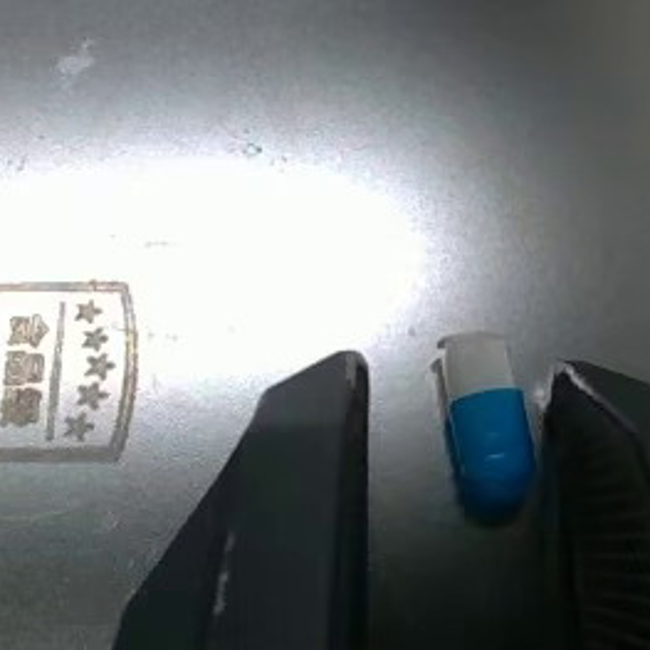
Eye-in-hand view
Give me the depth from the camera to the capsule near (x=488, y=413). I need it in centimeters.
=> 9.9
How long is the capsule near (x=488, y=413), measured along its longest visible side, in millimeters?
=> 20
